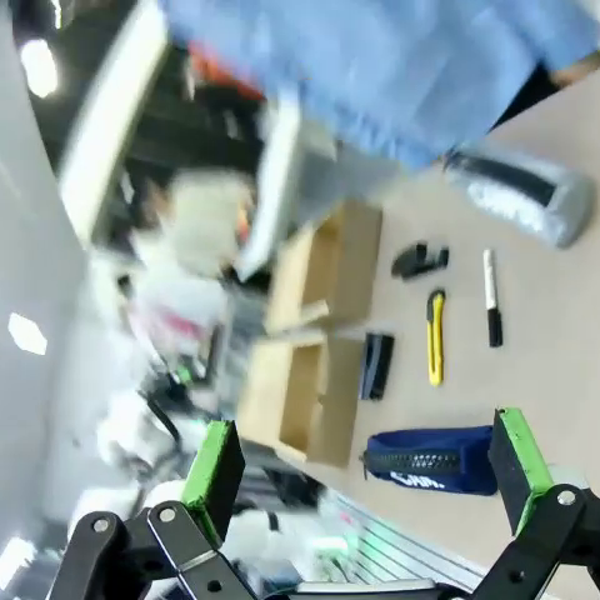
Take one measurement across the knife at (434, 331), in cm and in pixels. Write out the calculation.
Real span ≈ 14.6 cm
Endpoints: (433, 385), (436, 289)
Span in the image = √((436 - 433)² + (385 - 289)²) = 96 px
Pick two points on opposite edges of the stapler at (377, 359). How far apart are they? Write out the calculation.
Real span ≈ 11.8 cm
Endpoints: (372, 400), (381, 332)
Span in the image = √((381 - 372)² + (400 - 332)²) = 69 px
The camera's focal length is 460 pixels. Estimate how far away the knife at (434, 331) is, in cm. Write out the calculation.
Distance = focal length · real span / span in the image = 460 · 14.6 / 96 = 70.0 cm
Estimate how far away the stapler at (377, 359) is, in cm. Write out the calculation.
Distance = focal length · real span / span in the image = 460 · 11.8 / 69 = 78.7 cm
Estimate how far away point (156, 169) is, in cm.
495.5
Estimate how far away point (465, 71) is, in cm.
63.2
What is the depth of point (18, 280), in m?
3.157
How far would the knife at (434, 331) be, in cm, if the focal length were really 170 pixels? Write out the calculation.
Distance = focal length · real span / span in the image = 170 · 14.6 / 96 = 25.9 cm
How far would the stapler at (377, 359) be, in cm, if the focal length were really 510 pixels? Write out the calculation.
Distance = focal length · real span / span in the image = 510 · 11.8 / 69 = 87.2 cm
